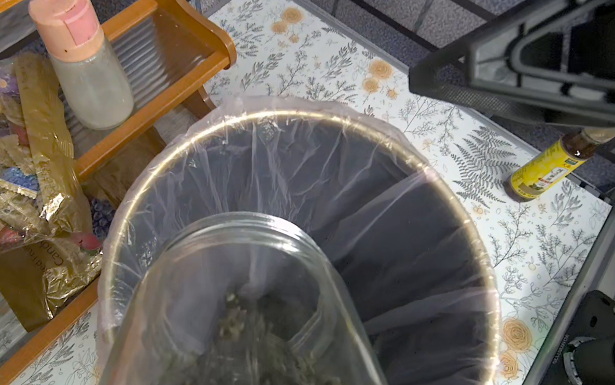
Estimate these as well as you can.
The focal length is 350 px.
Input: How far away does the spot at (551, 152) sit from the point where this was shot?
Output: The depth is 20.8 in.
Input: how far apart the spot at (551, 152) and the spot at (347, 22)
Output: I get 17.5 in.
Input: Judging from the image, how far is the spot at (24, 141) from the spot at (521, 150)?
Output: About 27.2 in.
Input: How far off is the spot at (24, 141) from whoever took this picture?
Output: Close to 10.7 in.
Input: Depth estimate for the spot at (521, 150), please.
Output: That's 25.4 in.
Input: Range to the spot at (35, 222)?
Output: 9.9 in, roughly.
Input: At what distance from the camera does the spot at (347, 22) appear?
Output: It's roughly 30.8 in from the lens.
